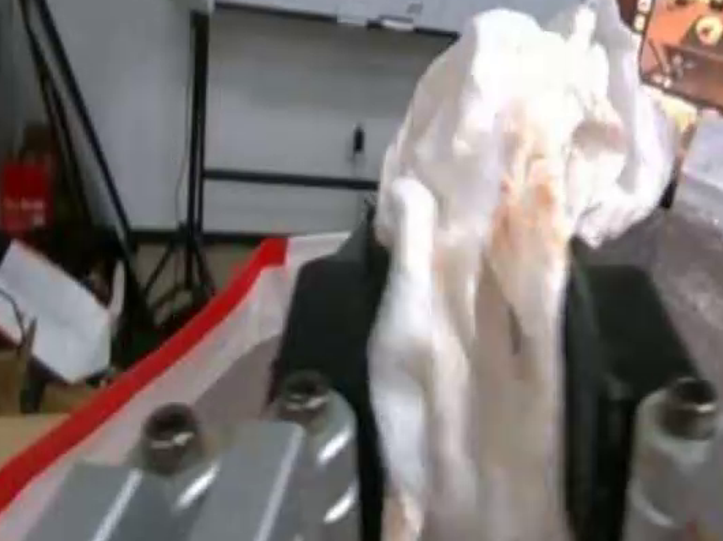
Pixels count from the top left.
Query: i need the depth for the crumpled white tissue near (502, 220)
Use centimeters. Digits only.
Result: 11.0
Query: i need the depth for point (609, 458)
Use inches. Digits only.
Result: 3.6
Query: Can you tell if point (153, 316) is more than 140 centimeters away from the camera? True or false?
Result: True.
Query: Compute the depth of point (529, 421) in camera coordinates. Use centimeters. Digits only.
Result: 10.8
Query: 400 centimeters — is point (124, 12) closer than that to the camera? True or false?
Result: True.
